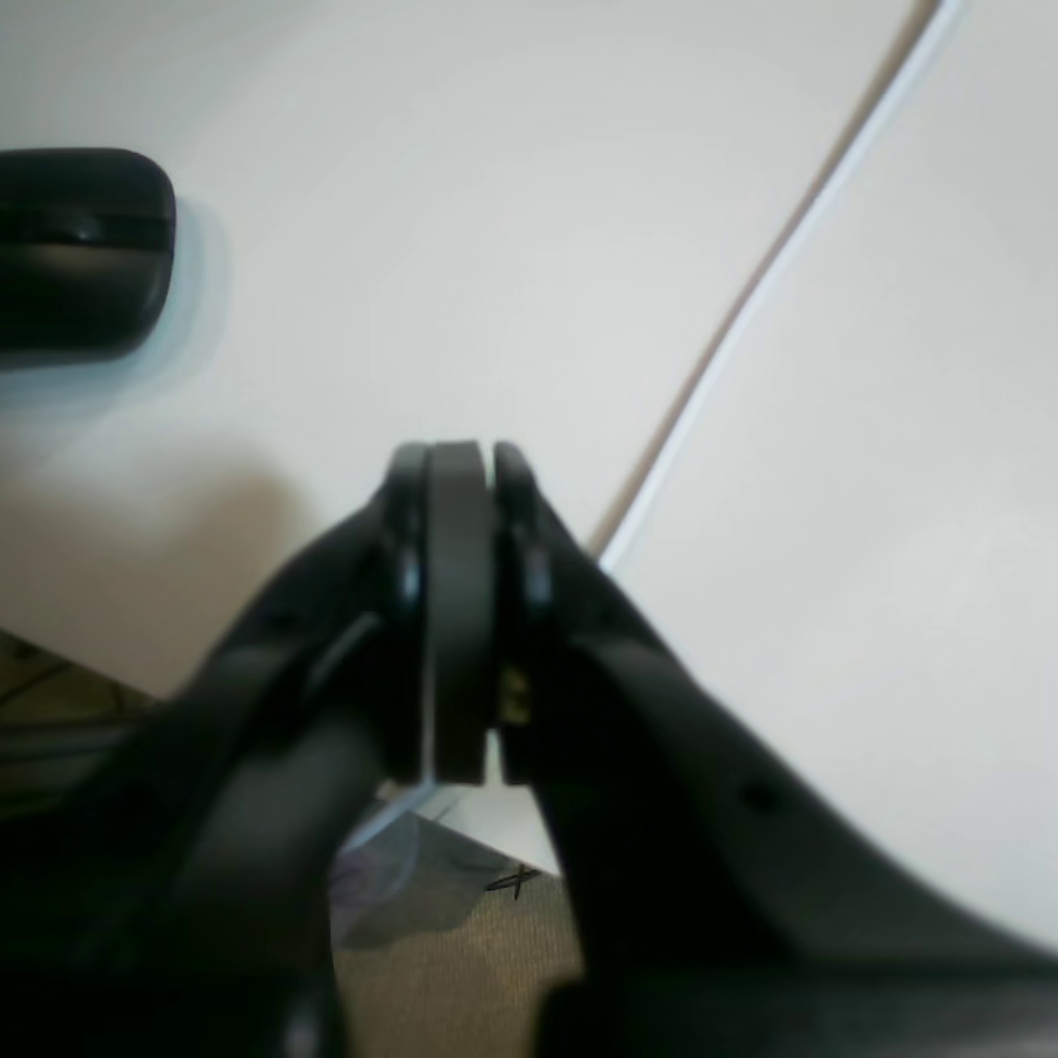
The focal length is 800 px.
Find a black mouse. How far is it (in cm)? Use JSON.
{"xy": [8, 266], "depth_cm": 22.2}
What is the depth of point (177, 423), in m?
0.228
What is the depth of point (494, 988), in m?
0.914
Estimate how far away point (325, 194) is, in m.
0.222
